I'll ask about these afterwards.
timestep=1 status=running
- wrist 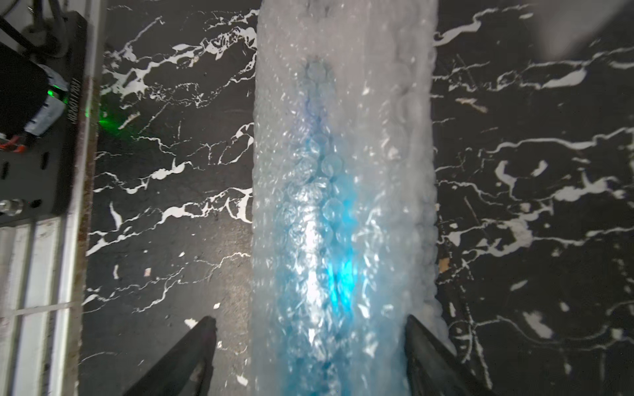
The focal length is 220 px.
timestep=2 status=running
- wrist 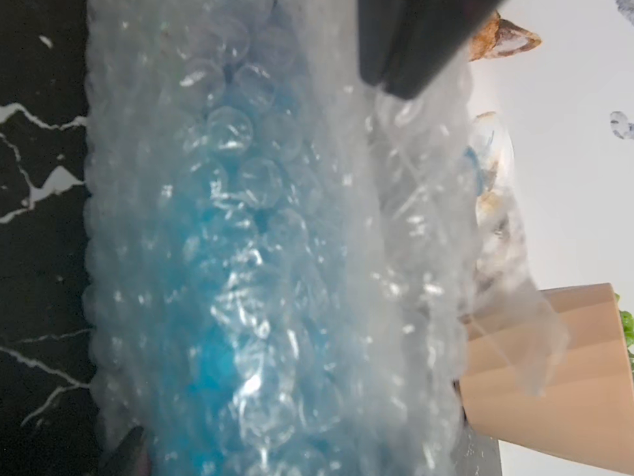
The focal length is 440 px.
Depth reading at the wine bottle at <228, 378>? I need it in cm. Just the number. 8
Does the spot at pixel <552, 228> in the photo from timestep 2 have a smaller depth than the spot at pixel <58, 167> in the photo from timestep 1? No
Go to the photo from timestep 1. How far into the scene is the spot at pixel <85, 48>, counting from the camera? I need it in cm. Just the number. 22
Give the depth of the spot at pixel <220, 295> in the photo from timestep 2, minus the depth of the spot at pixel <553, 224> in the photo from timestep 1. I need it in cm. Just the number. -5
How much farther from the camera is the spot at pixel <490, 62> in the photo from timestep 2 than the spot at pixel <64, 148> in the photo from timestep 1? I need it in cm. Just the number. 44
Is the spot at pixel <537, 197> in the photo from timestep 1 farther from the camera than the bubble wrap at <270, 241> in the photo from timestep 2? Yes
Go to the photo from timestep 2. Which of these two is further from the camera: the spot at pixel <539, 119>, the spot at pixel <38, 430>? spot at pixel <539, 119>
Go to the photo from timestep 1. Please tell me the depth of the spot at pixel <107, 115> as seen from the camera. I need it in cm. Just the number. 20
